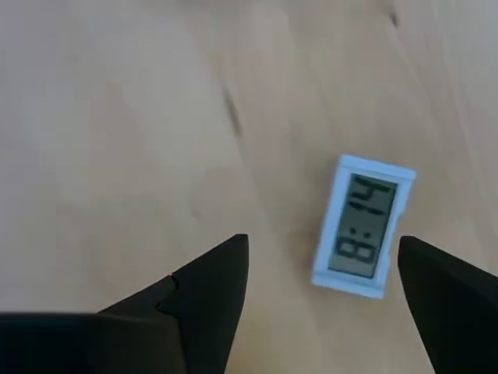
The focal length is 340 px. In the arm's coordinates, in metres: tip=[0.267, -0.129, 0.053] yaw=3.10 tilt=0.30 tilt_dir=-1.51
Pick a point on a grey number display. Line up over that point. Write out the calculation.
Grey number display: pixel (363, 225)
Where the gripper would land: (315, 219)
Gap right in the picture ≈ 0.023 m
Gap up in the picture ≈ -0.001 m
Picture right, in the arm's axes = (cos(yaw), sin(yaw)) = (cos(3.10), sin(3.10)) = (-0.999, 0.042)
Picture up, in the arm's axes = (-sin(yaw), cos(yaw)) = (-0.042, -0.999)
Move = gap right × picture right + gap up × picture up = 0.023 × (-0.999, 0.042) + (-0.001) × (-0.042, -0.999) = (-0.023, 0.002) m
Target = tip + move = (0.267, -0.129) + (-0.023, 0.002) = (0.244, -0.127) m
Distance to move = √((-0.023)² + 0.002²) = 0.023 m
Lined up to begin with (within 0.02 m)? 0.023 ≥ 0.02, so no
